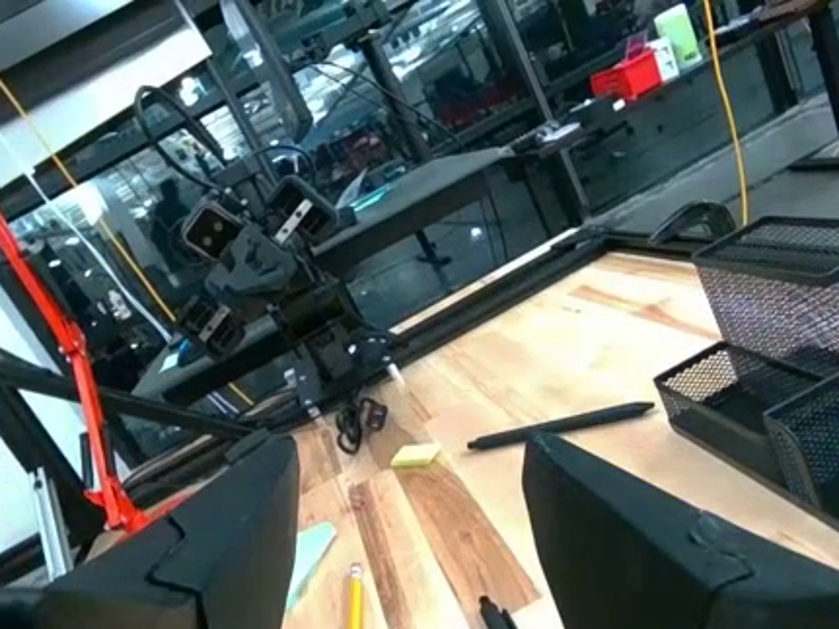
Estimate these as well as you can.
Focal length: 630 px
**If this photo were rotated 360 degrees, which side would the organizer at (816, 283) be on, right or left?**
right

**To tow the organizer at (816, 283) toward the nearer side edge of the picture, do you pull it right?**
yes

